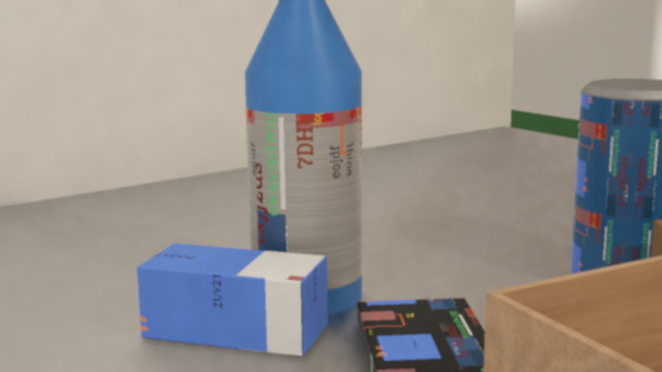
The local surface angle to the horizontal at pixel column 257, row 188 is 90 deg.
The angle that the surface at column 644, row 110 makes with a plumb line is 0 deg.
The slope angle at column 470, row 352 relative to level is 0 deg.
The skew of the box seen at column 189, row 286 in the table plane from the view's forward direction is 73 deg.
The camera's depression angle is 14 deg.
